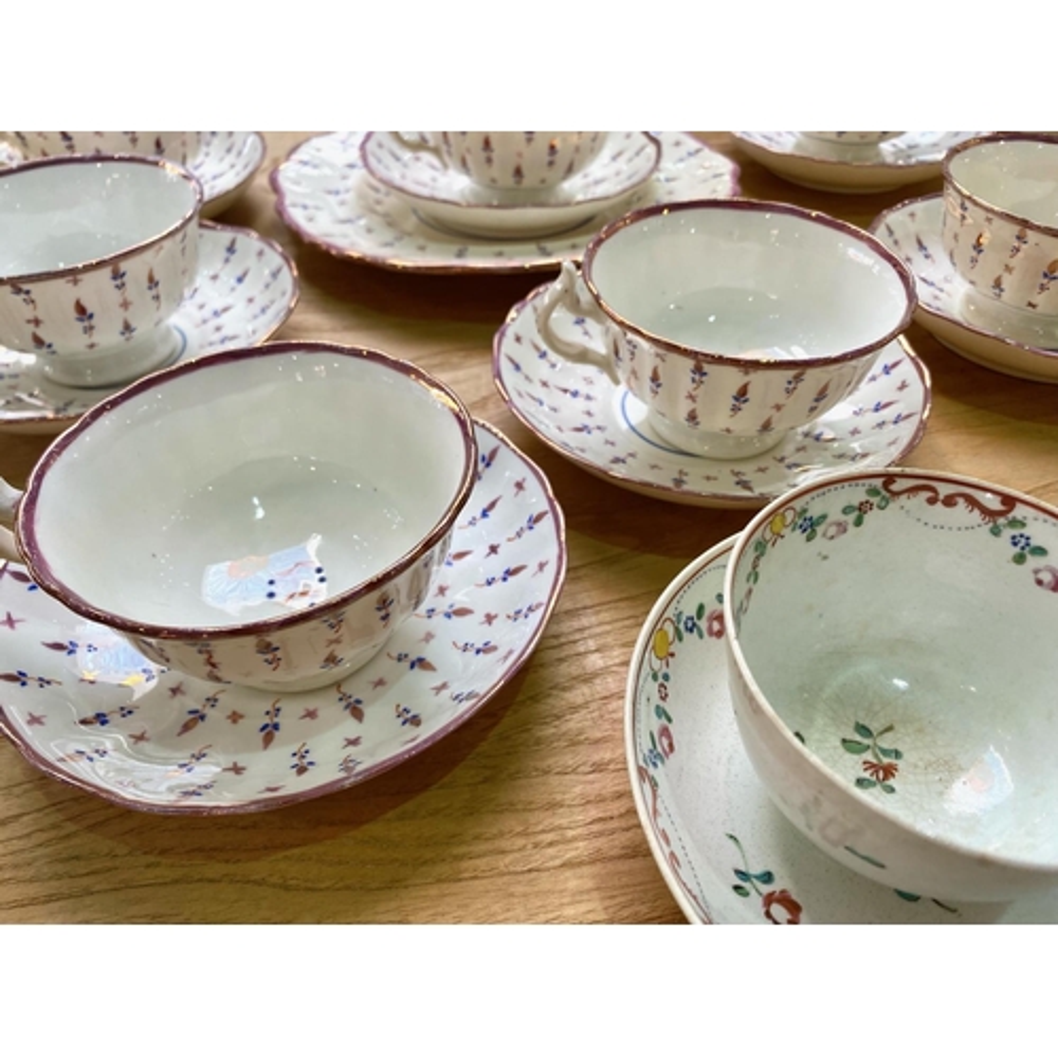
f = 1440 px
The overall length of the teacup located at x=733, y=318 works out to 0.120 meters.
The true width of the teacup located at x=733, y=318 is 0.083 meters.
As the crow flies, the teacup located at x=733, y=318 to the saucer located at x=420, y=246 is 0.128 meters.
The camera is separated from the saucer located at x=420, y=246 by 0.540 meters.
At its longest, the saucer located at x=420, y=246 measures roughly 0.179 meters.
